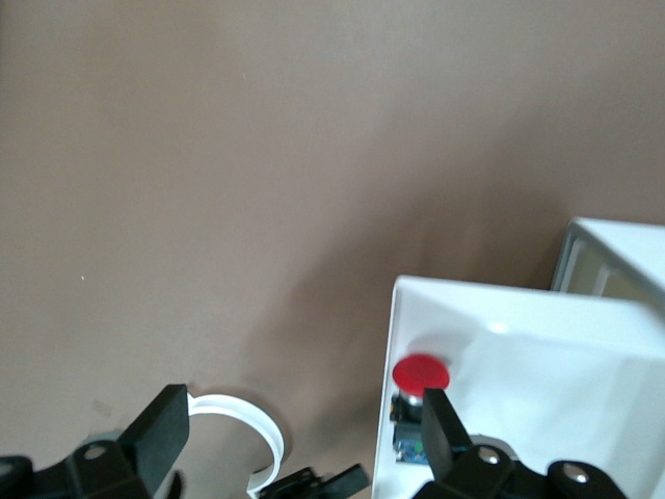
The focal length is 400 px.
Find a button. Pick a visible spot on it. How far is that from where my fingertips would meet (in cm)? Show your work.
Where the fingertips would meet: at (308, 397), depth ~ 16.4 cm
Button: at (420, 374), depth ~ 27.0 cm
Ahead = object depth - fingertip depth = 27.0 - 16.4 = 10.6 cm
Right of the fingertips ~ 6.8 cm
Down from the fingertips ~ 2.3 cm
Straight-line distance = sqrt(ahead**2 + right**2 + down**2) = sqrt(10.6**2 + 6.8**2 + 2.3**2) = 12.8 cm
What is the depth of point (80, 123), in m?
0.418
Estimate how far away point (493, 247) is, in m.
0.402
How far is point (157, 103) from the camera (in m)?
0.397
